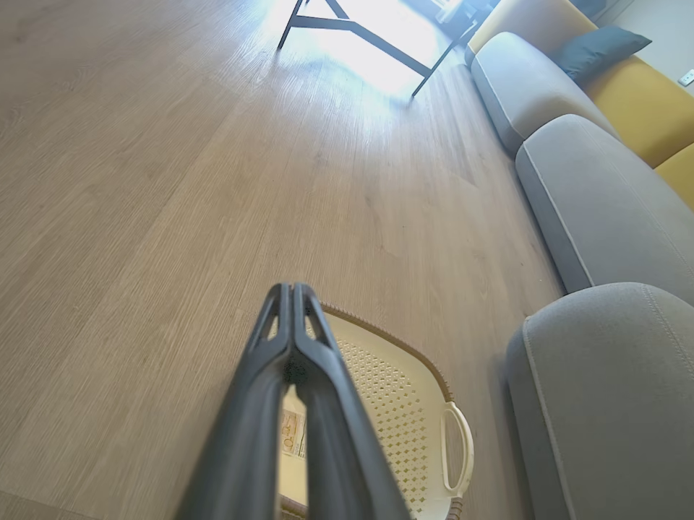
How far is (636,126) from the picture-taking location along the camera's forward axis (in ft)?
6.105

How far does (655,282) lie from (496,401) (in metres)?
0.567

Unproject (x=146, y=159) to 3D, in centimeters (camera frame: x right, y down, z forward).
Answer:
(-39.5, -19.8, 64.5)

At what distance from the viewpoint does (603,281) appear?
1.110 metres

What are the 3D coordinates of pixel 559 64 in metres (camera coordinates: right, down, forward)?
(1.338, -1.241, 2.324)

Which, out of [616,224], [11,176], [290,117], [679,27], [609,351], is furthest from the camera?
[679,27]

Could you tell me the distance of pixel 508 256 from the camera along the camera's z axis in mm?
1201

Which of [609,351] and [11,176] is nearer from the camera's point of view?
[11,176]

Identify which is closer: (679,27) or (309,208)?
(309,208)

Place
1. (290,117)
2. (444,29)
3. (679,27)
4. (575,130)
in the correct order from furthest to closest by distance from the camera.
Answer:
(444,29)
(679,27)
(575,130)
(290,117)

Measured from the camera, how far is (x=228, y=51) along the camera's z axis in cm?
102.5

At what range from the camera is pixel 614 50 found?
2.123m

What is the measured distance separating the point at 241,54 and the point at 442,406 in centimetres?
111.2

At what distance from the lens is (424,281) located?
89.2cm

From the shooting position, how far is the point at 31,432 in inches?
13.80

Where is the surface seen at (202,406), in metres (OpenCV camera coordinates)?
(-0.197, 0.202, 0.466)

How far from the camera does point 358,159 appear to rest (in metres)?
1.064

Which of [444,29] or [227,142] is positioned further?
[444,29]

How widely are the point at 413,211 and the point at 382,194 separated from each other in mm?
109

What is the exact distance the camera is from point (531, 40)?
8.030 feet

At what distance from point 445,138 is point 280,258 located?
111.4 centimetres

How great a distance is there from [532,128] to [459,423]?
1.666 metres

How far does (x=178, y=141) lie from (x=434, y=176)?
85.1 cm
